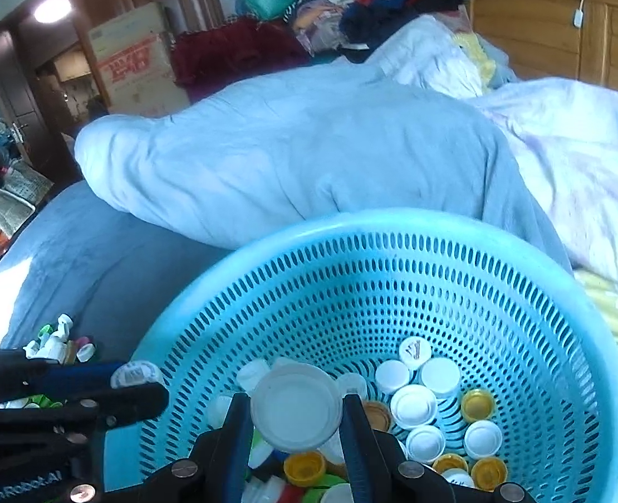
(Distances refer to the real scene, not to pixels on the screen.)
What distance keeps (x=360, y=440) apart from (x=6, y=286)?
1027 millimetres

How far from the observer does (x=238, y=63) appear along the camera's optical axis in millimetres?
1422

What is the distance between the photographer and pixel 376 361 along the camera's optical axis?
1.031 ft

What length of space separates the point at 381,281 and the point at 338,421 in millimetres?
243

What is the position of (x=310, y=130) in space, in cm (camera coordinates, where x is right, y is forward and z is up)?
(0.6, 64.7, 23.9)

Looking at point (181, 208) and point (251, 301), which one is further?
point (181, 208)

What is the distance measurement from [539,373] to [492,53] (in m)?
1.09

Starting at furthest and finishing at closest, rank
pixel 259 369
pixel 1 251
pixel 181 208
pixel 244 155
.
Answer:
pixel 1 251 > pixel 244 155 > pixel 181 208 > pixel 259 369

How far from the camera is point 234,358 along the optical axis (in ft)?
1.01

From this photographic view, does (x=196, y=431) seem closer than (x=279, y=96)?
Yes

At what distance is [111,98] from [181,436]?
1.87 m

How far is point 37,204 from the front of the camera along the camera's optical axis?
1595 millimetres

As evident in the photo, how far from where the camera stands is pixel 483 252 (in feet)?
0.87

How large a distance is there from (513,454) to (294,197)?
0.40m

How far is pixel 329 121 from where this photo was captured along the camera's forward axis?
0.65 meters

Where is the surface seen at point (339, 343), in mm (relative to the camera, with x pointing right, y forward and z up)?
(31, 333, -91)

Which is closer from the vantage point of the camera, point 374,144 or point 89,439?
point 89,439

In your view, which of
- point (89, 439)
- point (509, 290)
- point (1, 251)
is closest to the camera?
point (89, 439)

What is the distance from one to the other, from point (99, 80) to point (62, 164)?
1156 millimetres

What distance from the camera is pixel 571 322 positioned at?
0.614ft

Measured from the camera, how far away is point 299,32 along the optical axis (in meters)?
1.49

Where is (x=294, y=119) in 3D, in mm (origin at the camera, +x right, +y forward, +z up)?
(-36, 885, 362)

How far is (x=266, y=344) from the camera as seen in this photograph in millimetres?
330
